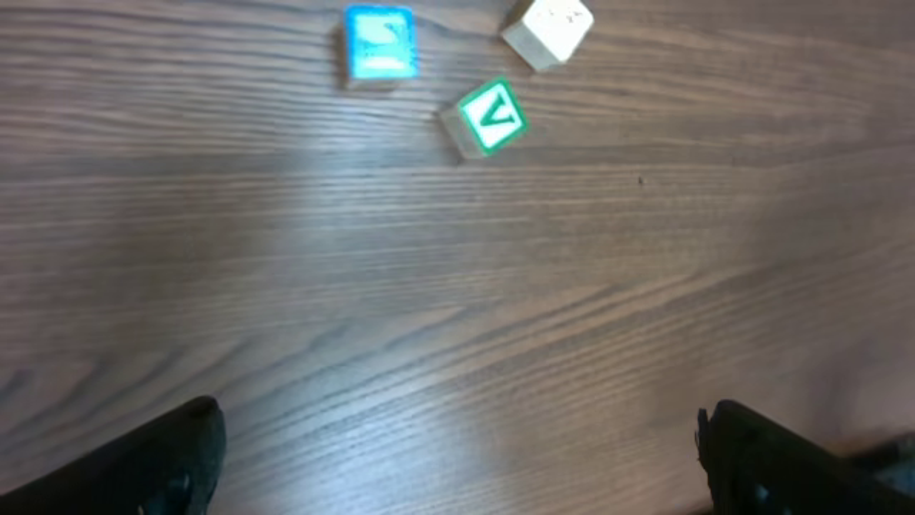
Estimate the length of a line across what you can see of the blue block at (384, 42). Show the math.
True size ~ 3.0 cm
Endpoints: (348, 42), (415, 42)
Size in the image = 415 - 348 = 67 px
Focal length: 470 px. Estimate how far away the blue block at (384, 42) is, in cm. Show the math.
Distance from the camera = focal length * true size / size in the image = 470 * 3.0 / 67 = 21.0 cm
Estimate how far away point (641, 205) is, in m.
0.31
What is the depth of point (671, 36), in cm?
29.5
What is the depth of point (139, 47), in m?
0.20
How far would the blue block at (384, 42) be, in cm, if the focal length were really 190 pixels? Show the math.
Distance from the camera = focal length * true size / size in the image = 190 * 3.0 / 67 = 8.5 cm
